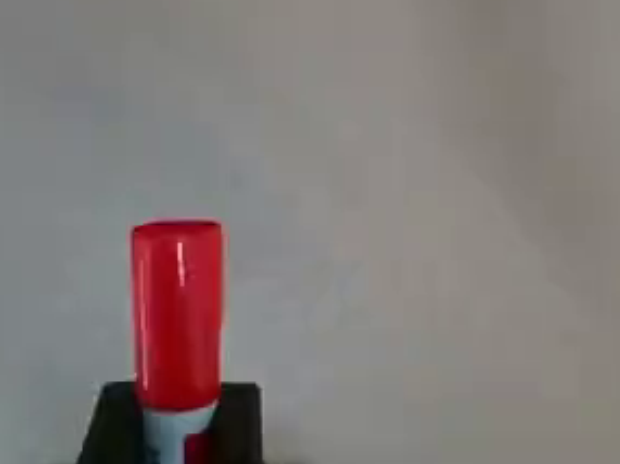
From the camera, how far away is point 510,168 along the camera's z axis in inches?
9.02

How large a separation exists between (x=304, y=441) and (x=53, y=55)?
0.152 metres

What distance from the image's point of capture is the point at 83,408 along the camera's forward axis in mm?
311

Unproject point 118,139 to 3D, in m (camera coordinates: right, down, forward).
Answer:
(-0.059, -0.028, 0.251)

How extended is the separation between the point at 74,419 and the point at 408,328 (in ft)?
0.443

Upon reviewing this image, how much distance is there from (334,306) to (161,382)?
0.131 m

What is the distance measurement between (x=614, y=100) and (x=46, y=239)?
0.179 metres

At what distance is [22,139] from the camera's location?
10.21 inches

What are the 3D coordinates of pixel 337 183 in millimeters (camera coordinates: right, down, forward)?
(7, -14, 243)

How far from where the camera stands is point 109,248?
0.273 meters

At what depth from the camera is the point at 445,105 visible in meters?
0.224

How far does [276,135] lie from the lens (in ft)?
0.785

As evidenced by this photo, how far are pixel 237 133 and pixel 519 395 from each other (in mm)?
115

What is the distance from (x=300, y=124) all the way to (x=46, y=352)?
13.5 cm

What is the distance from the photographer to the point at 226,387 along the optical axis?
0.487ft

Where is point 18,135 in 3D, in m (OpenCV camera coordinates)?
(-0.093, -0.031, 0.259)

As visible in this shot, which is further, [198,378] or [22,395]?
[22,395]

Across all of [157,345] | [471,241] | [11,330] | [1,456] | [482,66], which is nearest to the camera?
[157,345]

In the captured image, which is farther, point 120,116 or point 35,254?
point 35,254

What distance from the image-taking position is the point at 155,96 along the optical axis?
0.241 meters

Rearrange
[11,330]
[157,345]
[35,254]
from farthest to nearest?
[11,330] → [35,254] → [157,345]

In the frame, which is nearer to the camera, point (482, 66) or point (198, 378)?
point (198, 378)

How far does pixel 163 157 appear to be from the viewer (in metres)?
0.251
